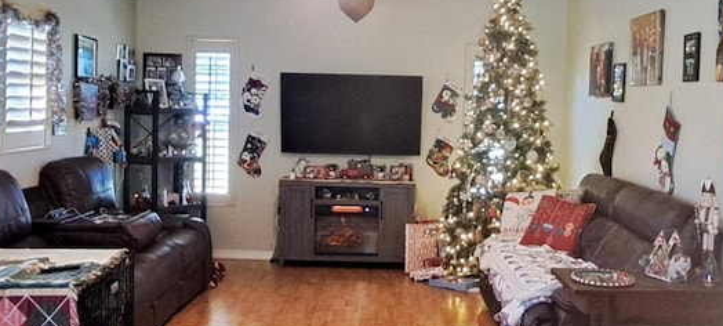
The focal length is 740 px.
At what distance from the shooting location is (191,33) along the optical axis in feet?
23.9

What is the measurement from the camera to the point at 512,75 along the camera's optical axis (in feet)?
20.2

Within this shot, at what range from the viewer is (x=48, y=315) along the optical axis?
293 cm

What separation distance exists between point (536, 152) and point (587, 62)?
102 cm

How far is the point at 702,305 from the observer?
3362 millimetres

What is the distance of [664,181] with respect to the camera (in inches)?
185

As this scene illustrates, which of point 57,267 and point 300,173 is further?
point 300,173

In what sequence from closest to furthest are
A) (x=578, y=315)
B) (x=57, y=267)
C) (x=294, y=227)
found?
(x=57, y=267) < (x=578, y=315) < (x=294, y=227)

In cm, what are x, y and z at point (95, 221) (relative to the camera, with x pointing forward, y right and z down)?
(484, -173, 38)

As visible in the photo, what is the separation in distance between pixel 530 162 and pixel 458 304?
1.35 metres

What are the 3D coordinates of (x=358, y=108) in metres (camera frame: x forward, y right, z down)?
(7.15, -0.03, -0.52)

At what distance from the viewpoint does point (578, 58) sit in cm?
683

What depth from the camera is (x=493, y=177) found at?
20.5ft

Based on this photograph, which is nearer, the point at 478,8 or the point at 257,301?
the point at 257,301

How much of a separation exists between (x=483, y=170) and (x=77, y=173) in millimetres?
3219

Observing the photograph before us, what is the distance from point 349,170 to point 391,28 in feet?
4.71

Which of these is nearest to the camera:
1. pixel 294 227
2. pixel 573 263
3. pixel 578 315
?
pixel 578 315

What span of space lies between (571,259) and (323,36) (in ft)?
11.5

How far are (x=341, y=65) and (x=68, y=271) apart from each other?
4460 mm

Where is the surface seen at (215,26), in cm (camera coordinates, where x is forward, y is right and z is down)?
(727, -142, -133)

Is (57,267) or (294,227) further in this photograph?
(294,227)

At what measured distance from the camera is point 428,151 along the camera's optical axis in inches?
287

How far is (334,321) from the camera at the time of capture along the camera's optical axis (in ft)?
17.3
